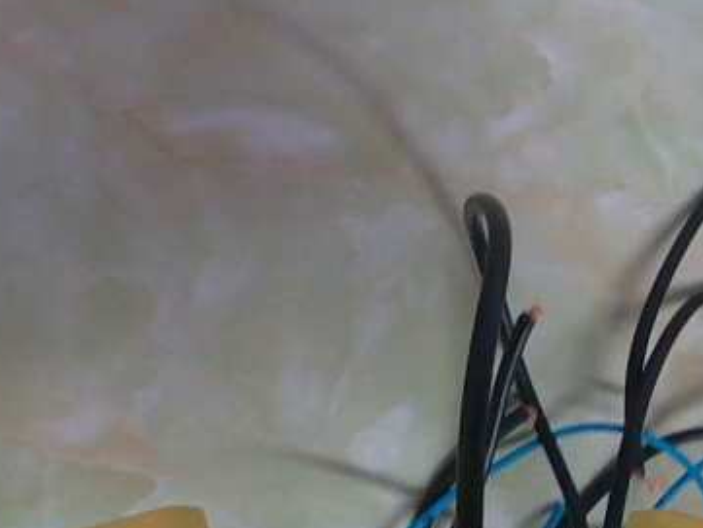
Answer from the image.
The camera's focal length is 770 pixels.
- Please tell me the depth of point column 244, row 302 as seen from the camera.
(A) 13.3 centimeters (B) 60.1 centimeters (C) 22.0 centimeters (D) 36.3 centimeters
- A
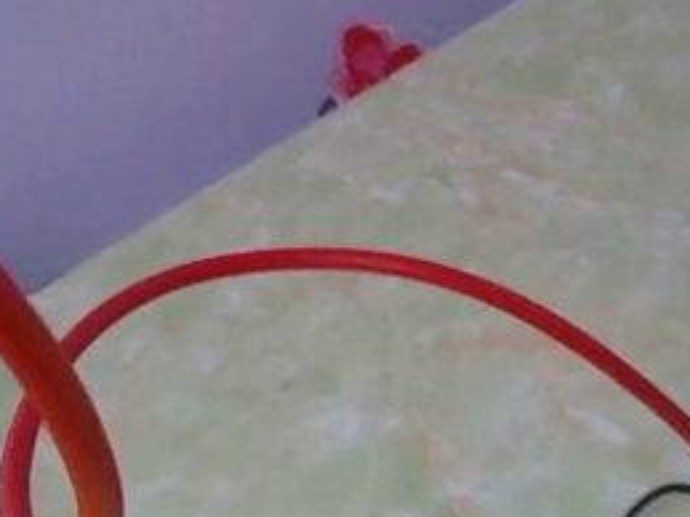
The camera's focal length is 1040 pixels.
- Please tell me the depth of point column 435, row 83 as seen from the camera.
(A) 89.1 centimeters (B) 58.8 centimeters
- B
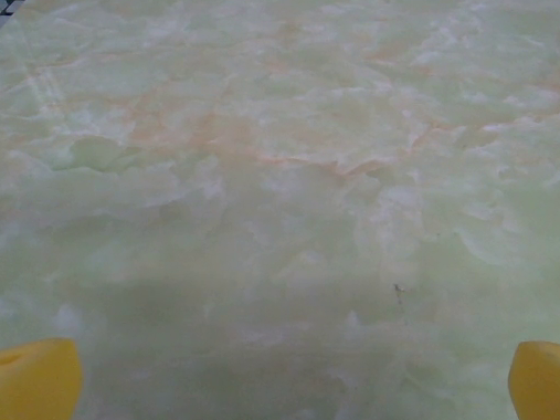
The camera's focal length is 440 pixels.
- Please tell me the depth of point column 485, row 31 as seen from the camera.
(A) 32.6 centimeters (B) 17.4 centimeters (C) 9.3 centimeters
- A
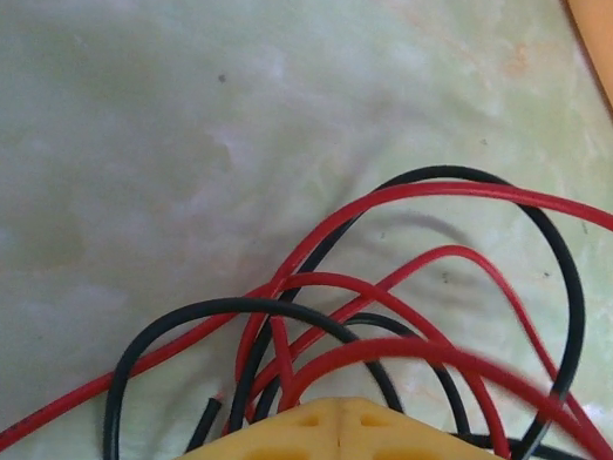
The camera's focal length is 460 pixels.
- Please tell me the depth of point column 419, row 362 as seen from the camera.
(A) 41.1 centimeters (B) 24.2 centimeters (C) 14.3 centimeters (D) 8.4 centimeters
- C
